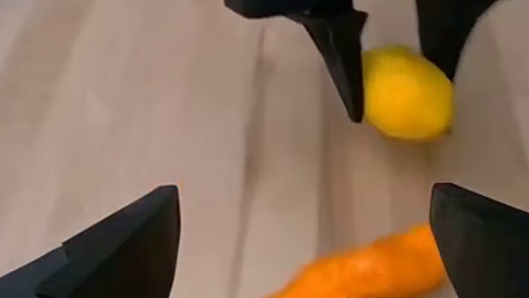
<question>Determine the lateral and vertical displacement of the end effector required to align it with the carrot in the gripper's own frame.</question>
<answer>In the plane at right angles to the fingers, the tool must move to align with the carrot by 48 millimeters right and 93 millimeters down.</answer>
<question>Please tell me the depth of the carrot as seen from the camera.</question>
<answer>The estimated depth of the carrot from the camera is 234 millimeters.</answer>
